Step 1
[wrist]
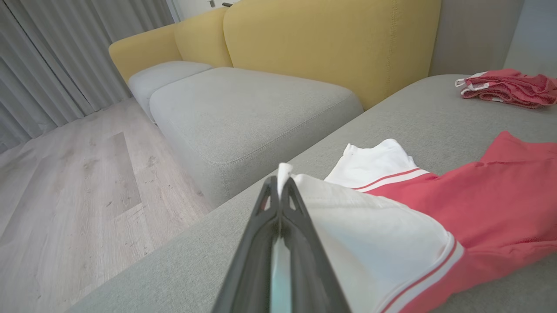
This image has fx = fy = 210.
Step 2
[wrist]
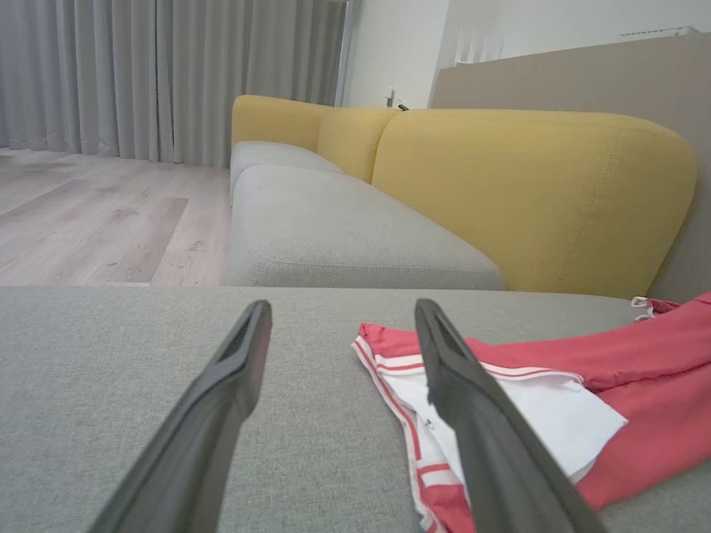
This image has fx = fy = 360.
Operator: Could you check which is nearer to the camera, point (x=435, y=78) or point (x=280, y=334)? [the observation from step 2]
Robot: point (x=280, y=334)
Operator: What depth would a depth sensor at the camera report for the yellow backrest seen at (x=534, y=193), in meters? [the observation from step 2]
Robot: 0.790 meters
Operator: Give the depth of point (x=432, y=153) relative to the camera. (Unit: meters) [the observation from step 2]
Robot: 1.190 meters
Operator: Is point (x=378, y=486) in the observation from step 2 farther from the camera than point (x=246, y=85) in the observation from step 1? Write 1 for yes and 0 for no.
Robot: 0
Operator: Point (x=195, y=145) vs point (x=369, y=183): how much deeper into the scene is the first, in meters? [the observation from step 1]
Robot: 0.321 meters
